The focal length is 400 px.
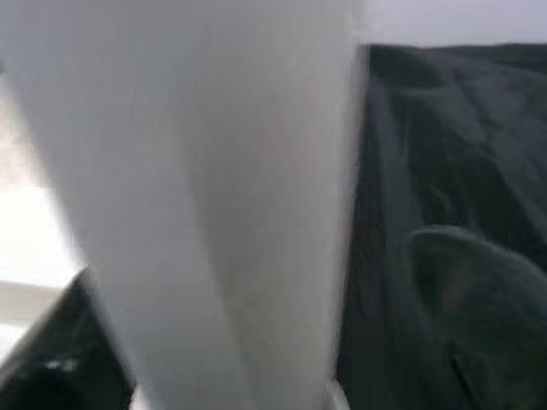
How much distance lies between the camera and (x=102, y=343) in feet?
0.215

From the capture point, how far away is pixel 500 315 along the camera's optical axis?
69 mm

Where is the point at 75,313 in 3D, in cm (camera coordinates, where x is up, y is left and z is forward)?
(-1.9, 3.5, 6.7)

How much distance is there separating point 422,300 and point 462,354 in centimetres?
2.0

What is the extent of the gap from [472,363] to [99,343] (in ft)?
0.213

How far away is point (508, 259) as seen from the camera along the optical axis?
0.078 m

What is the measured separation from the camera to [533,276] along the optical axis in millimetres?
74

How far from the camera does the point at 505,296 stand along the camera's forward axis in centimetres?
7.2

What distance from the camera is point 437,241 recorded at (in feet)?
0.299

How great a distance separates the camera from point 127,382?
6.7 centimetres

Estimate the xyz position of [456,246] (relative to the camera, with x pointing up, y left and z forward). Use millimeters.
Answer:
(-9, -39, 85)

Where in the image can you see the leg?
[211, 204]

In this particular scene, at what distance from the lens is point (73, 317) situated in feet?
0.217
